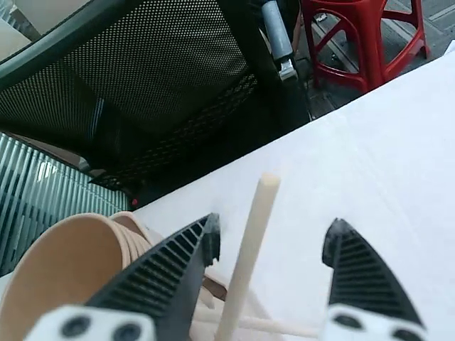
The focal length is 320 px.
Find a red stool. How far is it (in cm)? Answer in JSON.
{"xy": [362, 35], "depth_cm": 79.5}
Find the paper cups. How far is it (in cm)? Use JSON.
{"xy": [64, 273], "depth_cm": 18.1}
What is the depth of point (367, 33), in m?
0.785
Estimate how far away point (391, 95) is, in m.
0.318
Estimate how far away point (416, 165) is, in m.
0.276
